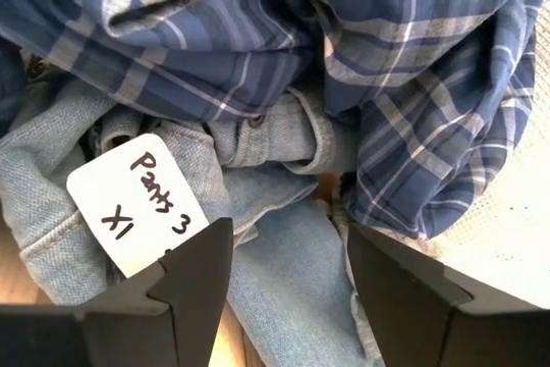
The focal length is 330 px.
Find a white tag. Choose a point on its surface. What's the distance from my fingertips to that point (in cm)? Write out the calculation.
Where the fingertips would meet: at (290, 240), depth ≈ 10.9 cm
White tag: at (129, 190), depth ≈ 11.6 cm
Ahead = object depth - fingertip depth = 11.6 - 10.9 = 0.7 cm
Right of the fingertips ≈ -5.6 cm
Down from the fingertips ≈ -1.7 cm
Straight-line distance = √(ahead² + right² + down²) = √(0.7² + (-5.6)² + (-1.7)²) = 5.9 cm
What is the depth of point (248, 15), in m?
0.097
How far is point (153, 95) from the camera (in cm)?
10.3
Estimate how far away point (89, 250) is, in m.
0.115
